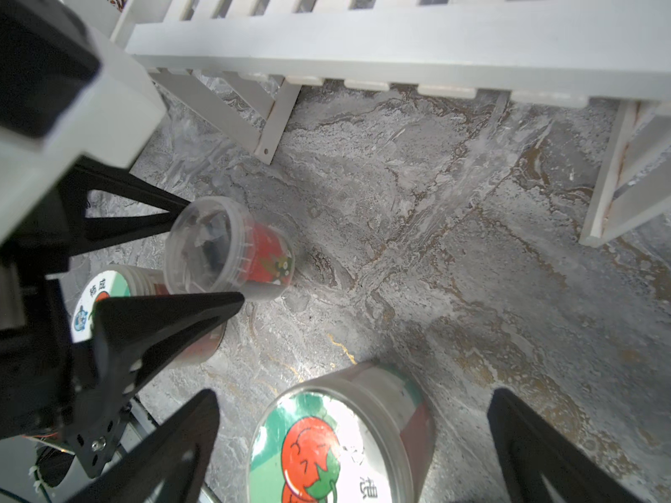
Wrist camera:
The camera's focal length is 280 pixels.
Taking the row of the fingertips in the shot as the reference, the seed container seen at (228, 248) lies above it.
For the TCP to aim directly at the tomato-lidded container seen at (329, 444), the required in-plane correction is 14 mm to the left and 49 mm down.
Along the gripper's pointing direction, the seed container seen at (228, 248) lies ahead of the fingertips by 101 mm.
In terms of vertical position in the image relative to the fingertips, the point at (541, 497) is further down.
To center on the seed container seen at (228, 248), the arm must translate left.
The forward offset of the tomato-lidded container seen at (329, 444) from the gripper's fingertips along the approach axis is 16 mm.
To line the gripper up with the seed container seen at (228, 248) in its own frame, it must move 4 mm up.
